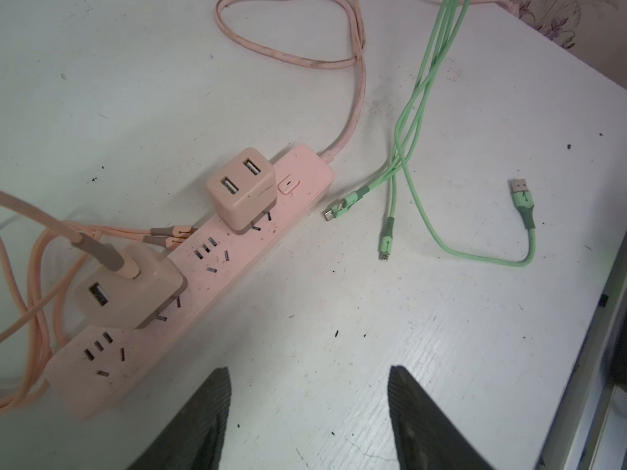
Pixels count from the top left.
1. If this photo were placed immediately to the left of another photo, would the power strip at 106,359 be closer to the join than to this photo's outer edge?
no
2. After rotating the image a quarter turn to the right, would the beige plug adapter at 241,187 sit above or below the power strip at 106,359?
below
